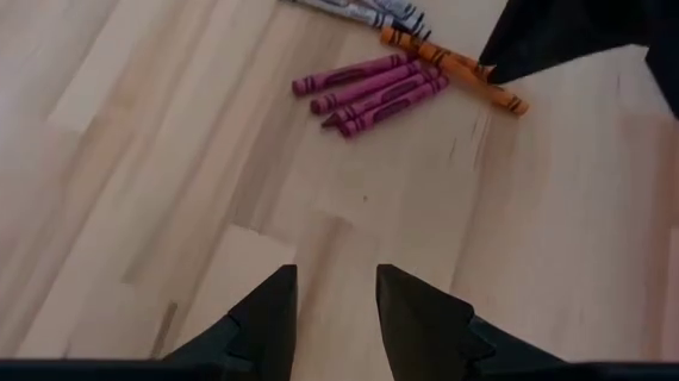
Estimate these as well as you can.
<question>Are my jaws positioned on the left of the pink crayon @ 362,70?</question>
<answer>Yes.</answer>
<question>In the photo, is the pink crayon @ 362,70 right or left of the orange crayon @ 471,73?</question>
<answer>Left.</answer>
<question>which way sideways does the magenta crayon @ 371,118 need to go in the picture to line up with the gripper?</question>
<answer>Left.</answer>
